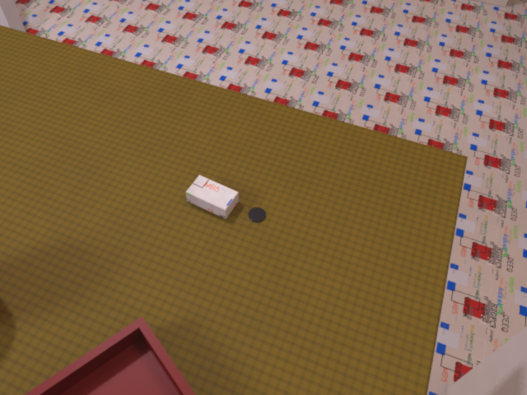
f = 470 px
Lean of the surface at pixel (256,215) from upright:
90°
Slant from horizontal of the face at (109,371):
0°
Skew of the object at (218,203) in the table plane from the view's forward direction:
65°
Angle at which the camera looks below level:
53°
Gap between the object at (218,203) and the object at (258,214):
0.018 m
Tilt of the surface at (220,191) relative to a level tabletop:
0°
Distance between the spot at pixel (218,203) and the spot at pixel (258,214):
0.049 m
